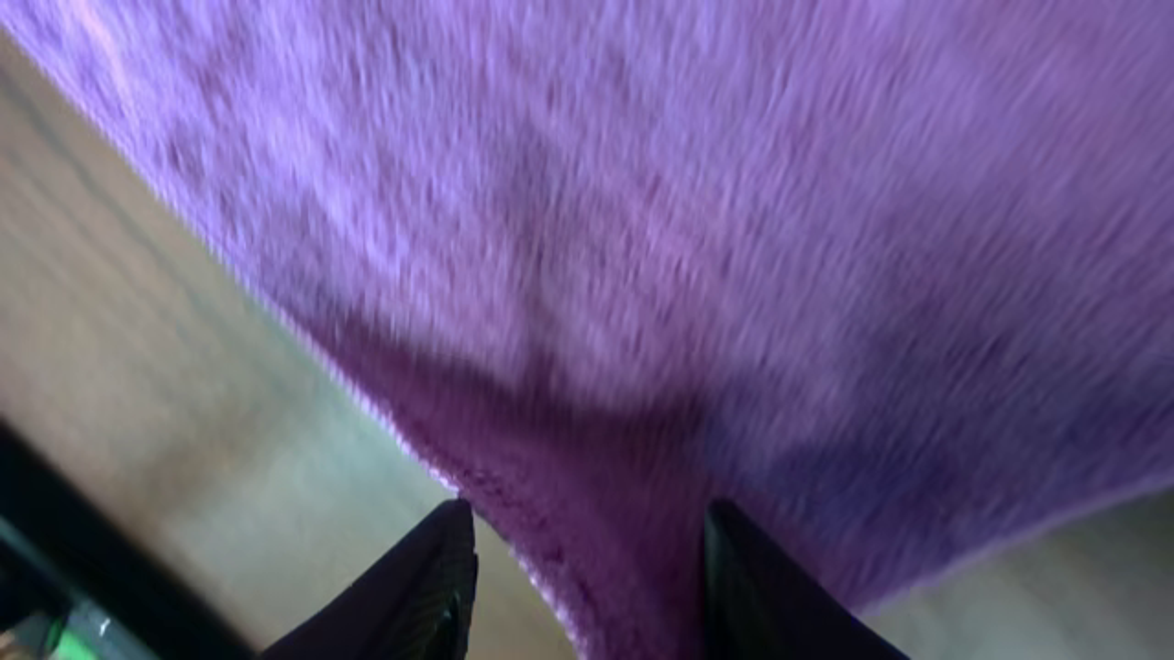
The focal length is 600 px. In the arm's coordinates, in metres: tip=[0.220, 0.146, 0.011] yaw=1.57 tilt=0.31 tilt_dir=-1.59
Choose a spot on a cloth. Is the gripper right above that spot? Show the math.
Cloth: at (699, 250)
Where the gripper would land: (614, 470)
Gap right in the picture ≈ 0.012 m
Gap up in the picture ≈ 0.043 m
Picture right, in the arm's axes = (cos(yaw), sin(yaw)) = (cos(1.57), sin(1.57)) = (0.001, 1.000)
Picture up, in the arm's axes = (-sin(yaw), cos(yaw)) = (-1.000, 0.001)
Move = gap right × picture right + gap up × picture up = 0.012 × (0.001, 1.000) + 0.043 × (-1.000, 0.001) = (-0.043, 0.012) m
Goal = tip + move = (0.220, 0.146) + (-0.043, 0.012) = (0.177, 0.158) m
Length of the move = √((-0.043)² + 0.012²) = 0.045 m
Lined up (within 0.02 m)? 0.045 ≥ 0.02, so no
